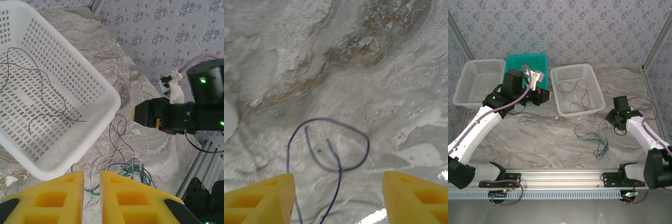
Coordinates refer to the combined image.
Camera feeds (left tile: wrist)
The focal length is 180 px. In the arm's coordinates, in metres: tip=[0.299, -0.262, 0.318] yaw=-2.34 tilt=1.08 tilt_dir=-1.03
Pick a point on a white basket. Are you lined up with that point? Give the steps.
White basket: at (98, 82)
Where the gripper would land if it went straight down: (17, 215)
Error right in the image ~ 0.114 m
Error up in the image ~ 0.273 m
Image right, in the arm's axes = (cos(yaw), sin(yaw)) = (cos(-2.34), sin(-2.34)) = (-0.696, -0.718)
Image up, in the arm's axes = (-sin(yaw), cos(yaw)) = (0.718, -0.696)
Move = error right * image right + error up * image up = 0.114 * (-0.696, -0.718) + 0.273 * (0.718, -0.696) = (0.117, -0.272) m
Target = tip + move = (0.299, -0.262) + (0.117, -0.272) = (0.416, -0.534) m
Length of the move = sqrt(0.117**2 + (-0.272)**2) = 0.296 m
Lined up (within 0.02 m)? 0.296 >= 0.02, so no
